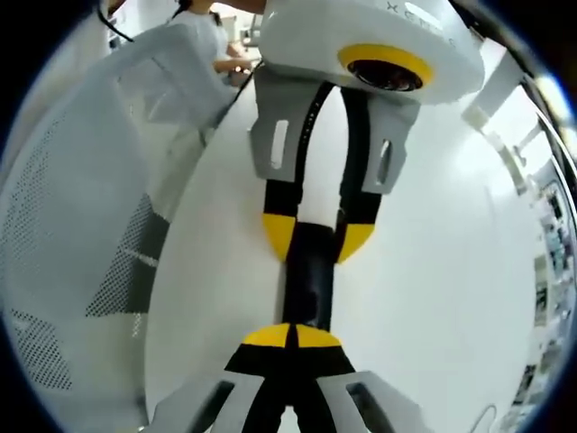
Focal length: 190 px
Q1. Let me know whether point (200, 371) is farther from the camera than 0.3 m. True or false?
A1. false

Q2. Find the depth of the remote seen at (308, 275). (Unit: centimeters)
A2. Looks like 13.9 cm.

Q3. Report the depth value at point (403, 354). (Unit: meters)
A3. Roughly 0.135 m.

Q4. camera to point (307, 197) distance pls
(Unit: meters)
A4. Around 0.179 m.

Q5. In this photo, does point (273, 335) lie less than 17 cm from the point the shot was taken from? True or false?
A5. true

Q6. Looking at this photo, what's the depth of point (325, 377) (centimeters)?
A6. Around 5.3 cm.

